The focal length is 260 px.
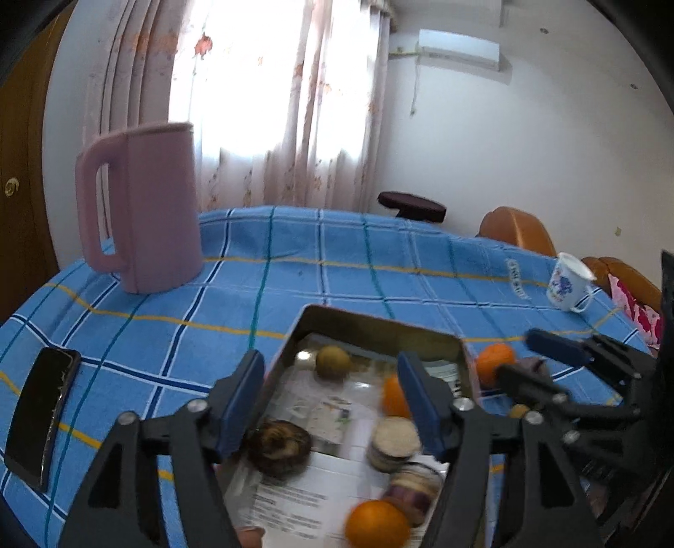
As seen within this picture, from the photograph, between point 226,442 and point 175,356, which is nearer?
point 226,442

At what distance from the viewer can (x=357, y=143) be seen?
1914 millimetres

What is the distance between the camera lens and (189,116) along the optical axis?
2.299ft

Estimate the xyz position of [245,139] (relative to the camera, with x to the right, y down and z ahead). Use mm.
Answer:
(-393, -693, 1010)

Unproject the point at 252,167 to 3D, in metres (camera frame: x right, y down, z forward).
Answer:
(-0.375, -0.584, 1.117)

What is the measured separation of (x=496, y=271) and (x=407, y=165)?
2245 millimetres

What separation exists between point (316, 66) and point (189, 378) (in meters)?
1.651

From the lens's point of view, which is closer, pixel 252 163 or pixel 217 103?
pixel 217 103

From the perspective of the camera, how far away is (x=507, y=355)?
19.7cm

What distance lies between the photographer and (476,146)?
6.164 ft

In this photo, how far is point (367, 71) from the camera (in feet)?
5.178

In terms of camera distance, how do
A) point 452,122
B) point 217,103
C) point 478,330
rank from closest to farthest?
point 478,330
point 217,103
point 452,122

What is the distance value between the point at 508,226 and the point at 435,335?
1.494 m

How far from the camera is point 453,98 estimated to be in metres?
1.746

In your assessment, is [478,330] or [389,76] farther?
[389,76]

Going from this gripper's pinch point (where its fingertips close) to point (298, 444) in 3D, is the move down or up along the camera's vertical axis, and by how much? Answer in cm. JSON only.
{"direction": "down", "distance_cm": 6.0}

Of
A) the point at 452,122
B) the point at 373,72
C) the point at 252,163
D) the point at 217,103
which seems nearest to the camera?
the point at 217,103

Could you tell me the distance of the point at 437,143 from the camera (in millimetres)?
2044

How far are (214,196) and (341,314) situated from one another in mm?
1026

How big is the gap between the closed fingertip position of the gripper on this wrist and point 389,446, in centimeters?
7.1

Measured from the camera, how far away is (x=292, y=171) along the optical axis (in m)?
1.299

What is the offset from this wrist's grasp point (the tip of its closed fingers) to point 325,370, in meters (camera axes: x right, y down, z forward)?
(-0.003, 0.033, 0.074)

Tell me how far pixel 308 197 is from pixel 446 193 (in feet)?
4.783

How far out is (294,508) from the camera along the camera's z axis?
113mm

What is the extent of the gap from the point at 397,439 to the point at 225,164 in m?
1.204

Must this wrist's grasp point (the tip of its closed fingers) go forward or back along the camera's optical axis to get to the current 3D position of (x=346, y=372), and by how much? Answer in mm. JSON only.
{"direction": "forward", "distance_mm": 80}

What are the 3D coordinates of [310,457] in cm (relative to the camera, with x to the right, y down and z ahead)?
(-1.3, 11.4, 14.7)
